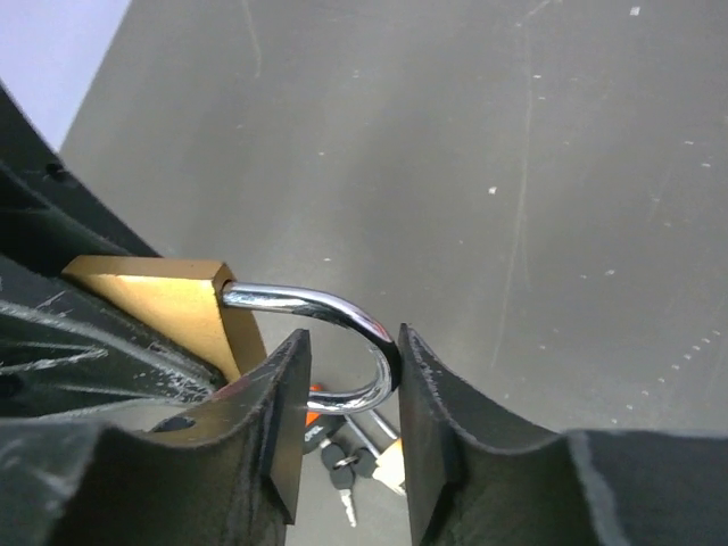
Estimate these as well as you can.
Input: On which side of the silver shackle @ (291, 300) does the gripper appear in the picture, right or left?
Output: Right
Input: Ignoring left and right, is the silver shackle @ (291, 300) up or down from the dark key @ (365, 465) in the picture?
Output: Up
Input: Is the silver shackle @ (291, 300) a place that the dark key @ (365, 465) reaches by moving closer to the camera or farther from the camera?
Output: Closer
